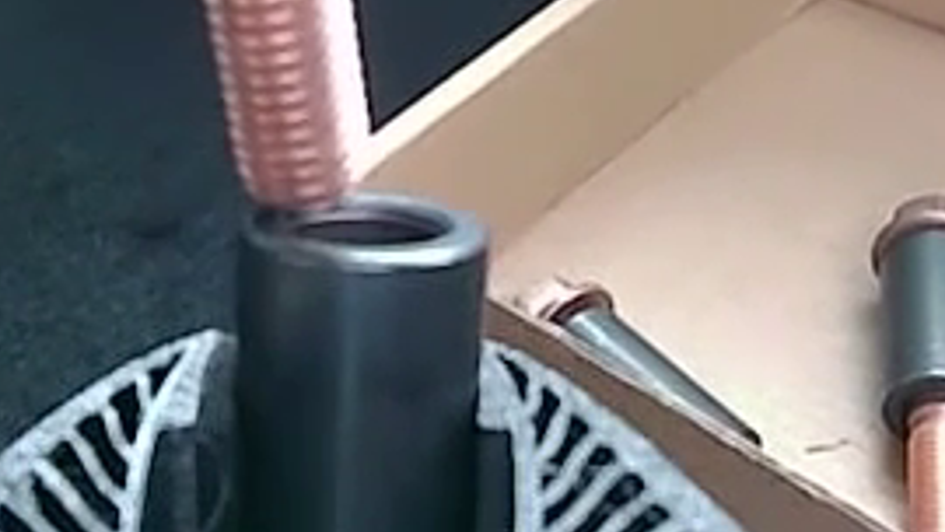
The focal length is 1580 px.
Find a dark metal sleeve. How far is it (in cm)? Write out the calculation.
Position in the image: (358, 292)
Edge pixels: (236, 450), (478, 458)
Size in the image = √((478 − 236)² + (458 − 450)²) = 242 px
Physical size ≈ 1.9 cm
Depth = focal length × physical size ÷ size in the image = 1580 × 1.9 ÷ 242 = 12.4 cm
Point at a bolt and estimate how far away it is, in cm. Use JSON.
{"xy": [932, 250], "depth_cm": 27.6}
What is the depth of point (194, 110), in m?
0.349
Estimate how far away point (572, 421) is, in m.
0.119
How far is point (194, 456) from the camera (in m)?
0.119
